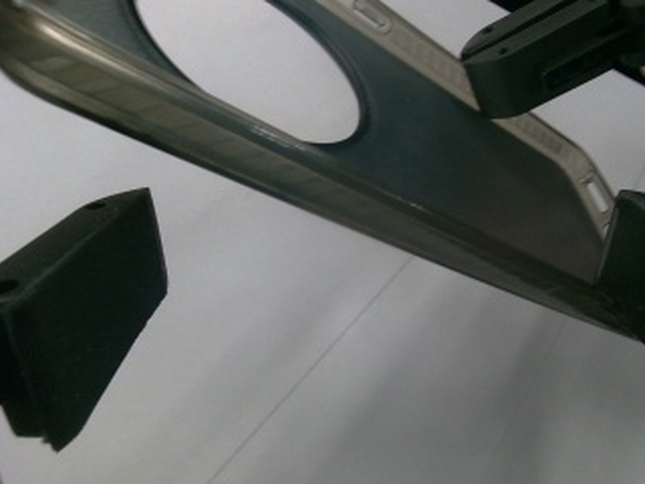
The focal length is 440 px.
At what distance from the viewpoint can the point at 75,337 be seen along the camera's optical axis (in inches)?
2.60

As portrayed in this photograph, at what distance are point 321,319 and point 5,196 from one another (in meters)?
0.18

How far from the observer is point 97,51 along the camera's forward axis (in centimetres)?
5.4

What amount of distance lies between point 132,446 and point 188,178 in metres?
0.15

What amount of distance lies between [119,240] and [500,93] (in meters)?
0.12

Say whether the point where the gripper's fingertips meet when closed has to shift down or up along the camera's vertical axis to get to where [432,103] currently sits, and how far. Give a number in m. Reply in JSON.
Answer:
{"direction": "up", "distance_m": 0.036}

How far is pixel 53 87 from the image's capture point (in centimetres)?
5.5

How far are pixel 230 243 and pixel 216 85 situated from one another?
0.14 meters

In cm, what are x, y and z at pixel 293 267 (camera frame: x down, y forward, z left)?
(1.4, 24.3, 1.5)

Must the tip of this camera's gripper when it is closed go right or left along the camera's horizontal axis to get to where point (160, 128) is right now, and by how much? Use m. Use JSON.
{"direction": "left", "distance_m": 0.034}

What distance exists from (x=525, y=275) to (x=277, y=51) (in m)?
0.31

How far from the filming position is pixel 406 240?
0.260ft

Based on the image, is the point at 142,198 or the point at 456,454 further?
the point at 456,454

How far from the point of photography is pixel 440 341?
0.752ft

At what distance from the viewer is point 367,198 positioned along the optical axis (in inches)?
2.84

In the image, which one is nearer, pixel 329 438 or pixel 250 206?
pixel 329 438

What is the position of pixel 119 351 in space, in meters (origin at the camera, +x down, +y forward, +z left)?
(0.019, 0.077, 0.035)

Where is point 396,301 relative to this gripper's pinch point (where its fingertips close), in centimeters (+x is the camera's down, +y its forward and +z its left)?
(3.7, 13.2, -2.9)

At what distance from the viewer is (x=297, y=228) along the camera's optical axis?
257 millimetres

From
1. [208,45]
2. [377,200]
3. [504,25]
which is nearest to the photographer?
[377,200]

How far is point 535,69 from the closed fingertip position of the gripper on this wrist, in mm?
73

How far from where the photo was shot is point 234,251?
9.59 inches

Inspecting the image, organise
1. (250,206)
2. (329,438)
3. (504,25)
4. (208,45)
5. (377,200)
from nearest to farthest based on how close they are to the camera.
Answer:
(377,200), (504,25), (329,438), (250,206), (208,45)

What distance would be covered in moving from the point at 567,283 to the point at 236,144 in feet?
0.21

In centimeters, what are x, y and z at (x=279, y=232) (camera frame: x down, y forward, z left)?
(-0.5, 25.4, 2.4)

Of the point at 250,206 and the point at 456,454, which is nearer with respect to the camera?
the point at 456,454

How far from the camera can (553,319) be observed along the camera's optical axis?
246 millimetres
